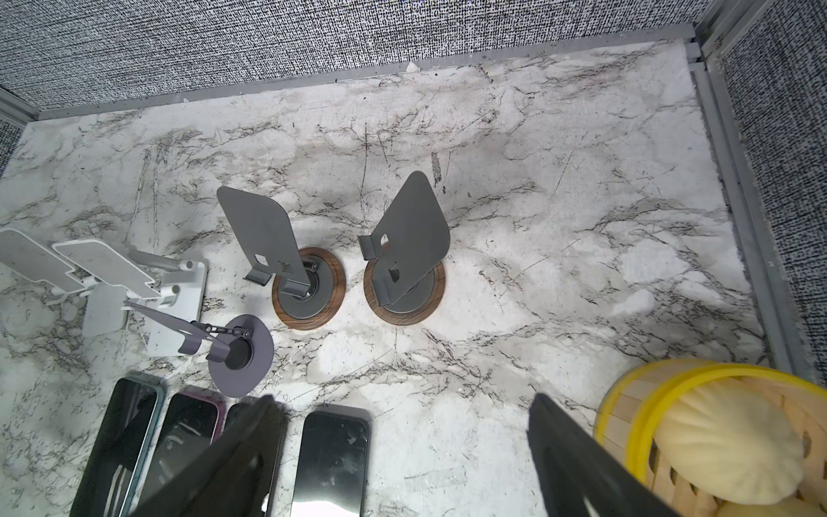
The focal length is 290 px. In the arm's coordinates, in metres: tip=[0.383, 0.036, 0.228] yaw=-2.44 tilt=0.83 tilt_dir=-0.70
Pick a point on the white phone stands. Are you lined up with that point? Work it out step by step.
White phone stands: at (107, 264)
Going straight down, the gripper lands at: (442, 381)
Error right in the image ≈ -0.332 m
Error up in the image ≈ 0.100 m
Image right, in the arm's axes = (cos(yaw), sin(yaw)) = (cos(-2.44), sin(-2.44)) = (-0.764, -0.645)
Image up, in the arm's axes = (-sin(yaw), cos(yaw)) = (0.645, -0.764)
Move = error right * image right + error up * image up = -0.332 * (-0.764, -0.645) + 0.100 * (0.645, -0.764) = (0.318, 0.138) m
Target = tip + move = (0.383, 0.036) + (0.318, 0.138) = (0.701, 0.174) m
Length of the move = sqrt(0.318^2 + 0.138^2) = 0.347 m
Lined up (within 0.02 m)? 0.347 >= 0.02, so no
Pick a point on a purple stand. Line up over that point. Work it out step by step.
Purple stand: at (241, 353)
Going straight down, the gripper lands at: (442, 381)
Error right in the image ≈ -0.233 m
Error up in the image ≈ 0.023 m
Image right, in the arm's axes = (cos(yaw), sin(yaw)) = (cos(-2.44), sin(-2.44)) = (-0.764, -0.645)
Image up, in the arm's axes = (-sin(yaw), cos(yaw)) = (0.645, -0.764)
Move = error right * image right + error up * image up = -0.233 * (-0.764, -0.645) + 0.023 * (0.645, -0.764) = (0.193, 0.133) m
Target = tip + move = (0.383, 0.036) + (0.193, 0.133) = (0.576, 0.169) m
Length of the move = sqrt(0.193^2 + 0.133^2) = 0.234 m
Lined up before moving (within 0.02 m)? 0.234 >= 0.02, so no
